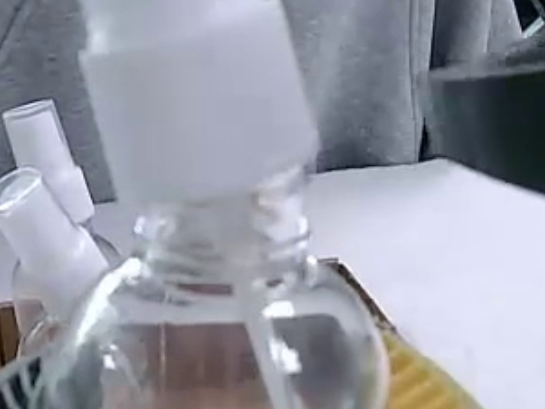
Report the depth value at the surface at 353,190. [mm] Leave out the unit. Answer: 578
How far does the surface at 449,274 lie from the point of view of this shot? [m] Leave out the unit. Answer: 0.483
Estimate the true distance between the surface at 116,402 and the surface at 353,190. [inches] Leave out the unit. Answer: 19.3
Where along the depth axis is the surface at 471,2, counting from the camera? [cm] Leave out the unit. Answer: 57.3
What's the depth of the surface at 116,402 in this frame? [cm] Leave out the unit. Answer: 9.3
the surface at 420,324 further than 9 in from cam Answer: Yes
